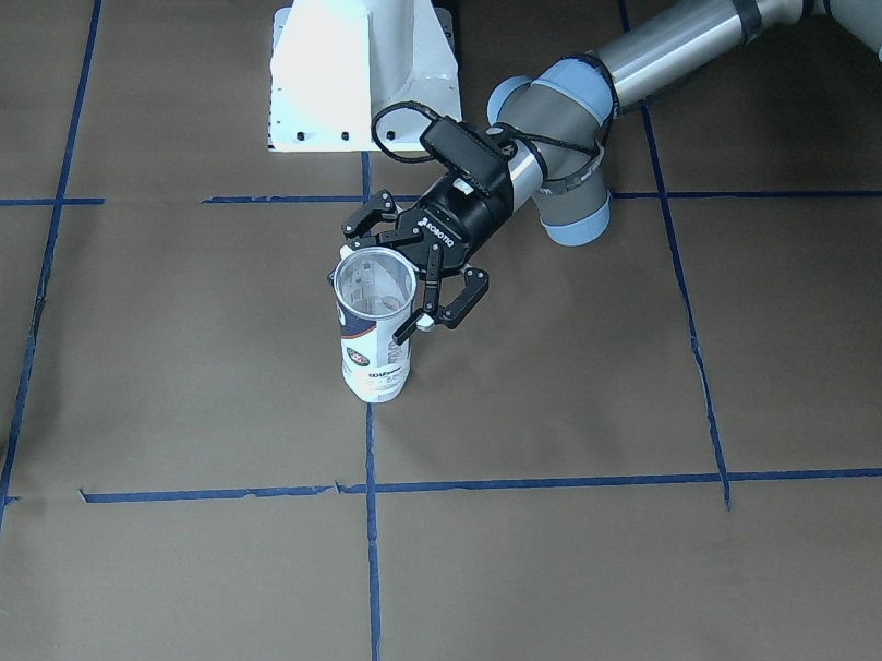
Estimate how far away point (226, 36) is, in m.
1.105
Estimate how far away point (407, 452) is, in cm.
85.1
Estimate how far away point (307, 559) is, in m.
0.801
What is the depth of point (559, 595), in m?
0.797
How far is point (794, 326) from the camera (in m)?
0.943
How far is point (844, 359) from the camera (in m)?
0.928
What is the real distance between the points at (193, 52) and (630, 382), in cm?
77.5
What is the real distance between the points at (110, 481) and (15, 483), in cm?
10.1
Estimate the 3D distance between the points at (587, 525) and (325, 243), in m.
0.475
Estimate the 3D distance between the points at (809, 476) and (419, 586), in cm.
46.6
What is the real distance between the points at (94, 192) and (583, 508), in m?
0.732
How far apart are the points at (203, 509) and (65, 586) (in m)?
0.155
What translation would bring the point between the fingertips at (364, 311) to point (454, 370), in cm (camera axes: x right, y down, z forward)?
9.3, 4.9, 18.2
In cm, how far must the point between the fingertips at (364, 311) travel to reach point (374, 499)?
22.4
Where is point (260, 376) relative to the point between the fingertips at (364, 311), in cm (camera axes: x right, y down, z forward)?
-13.6, 5.7, 16.9
